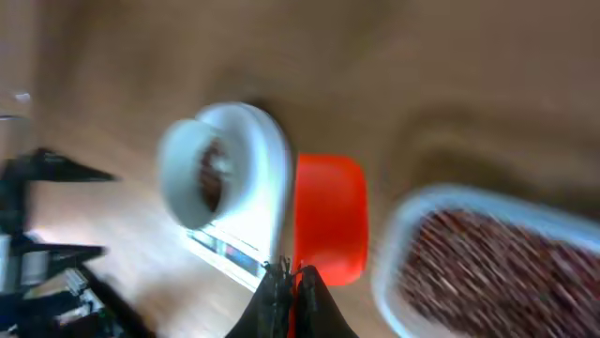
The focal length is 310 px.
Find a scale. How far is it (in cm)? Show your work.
Pixel: (234, 231)
Opposite edges: (160, 180), (286, 204)
Size in pixels = √((286 - 160)² + (204 - 180)²) = 128 px
True size ≈ 15.3 cm
Depth = focal length · true size / size in pixels = 310 · 15.3 / 128 = 37.1 cm
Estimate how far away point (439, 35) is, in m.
0.265
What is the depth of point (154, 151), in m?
0.515
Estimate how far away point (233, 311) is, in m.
0.426
